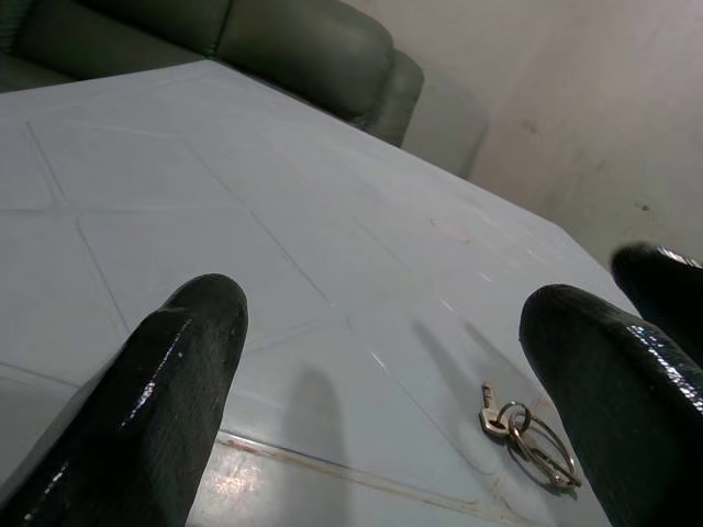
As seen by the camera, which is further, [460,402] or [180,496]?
[460,402]

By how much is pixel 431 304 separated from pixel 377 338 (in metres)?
0.08

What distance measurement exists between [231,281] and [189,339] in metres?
0.03

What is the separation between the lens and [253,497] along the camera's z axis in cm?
13.4

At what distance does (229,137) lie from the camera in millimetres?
423

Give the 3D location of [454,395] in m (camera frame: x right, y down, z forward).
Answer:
(0.050, 0.066, 0.229)

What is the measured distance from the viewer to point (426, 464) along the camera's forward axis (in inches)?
7.11

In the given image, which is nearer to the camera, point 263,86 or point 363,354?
point 363,354

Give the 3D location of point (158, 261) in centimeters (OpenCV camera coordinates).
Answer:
(-9.4, -0.3, 21.1)

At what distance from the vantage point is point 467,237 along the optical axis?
513 mm

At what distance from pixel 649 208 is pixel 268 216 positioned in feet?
3.08

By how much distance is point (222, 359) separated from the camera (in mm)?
85

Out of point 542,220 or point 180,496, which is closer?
point 180,496

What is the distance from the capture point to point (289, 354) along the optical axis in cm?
19.9

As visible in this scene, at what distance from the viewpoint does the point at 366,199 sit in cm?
45.7

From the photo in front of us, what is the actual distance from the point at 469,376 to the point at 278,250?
0.443 feet

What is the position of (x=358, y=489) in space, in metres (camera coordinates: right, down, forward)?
(0.001, 0.078, 0.155)

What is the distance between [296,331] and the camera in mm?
215

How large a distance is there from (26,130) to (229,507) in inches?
9.88

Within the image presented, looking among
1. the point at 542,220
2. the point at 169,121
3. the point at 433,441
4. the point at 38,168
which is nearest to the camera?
the point at 433,441

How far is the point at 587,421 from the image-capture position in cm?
7.8

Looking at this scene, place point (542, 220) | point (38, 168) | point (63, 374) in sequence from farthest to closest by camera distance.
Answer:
point (542, 220)
point (38, 168)
point (63, 374)

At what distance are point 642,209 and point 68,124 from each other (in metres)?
1.05
